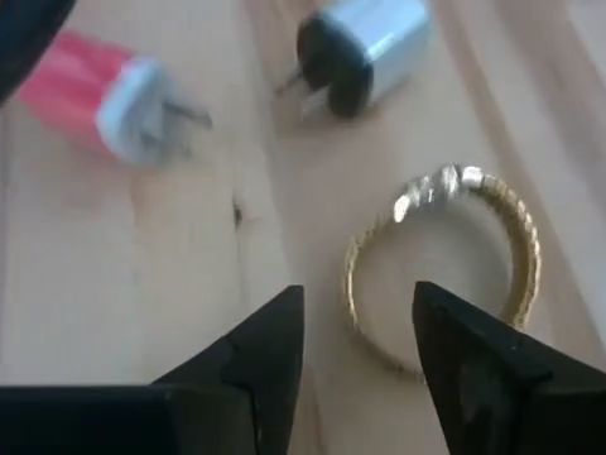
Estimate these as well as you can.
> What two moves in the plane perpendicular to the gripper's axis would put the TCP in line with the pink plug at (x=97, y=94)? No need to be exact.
7 centimeters left; 5 centimeters up
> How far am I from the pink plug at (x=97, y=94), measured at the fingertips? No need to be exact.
9 centimeters
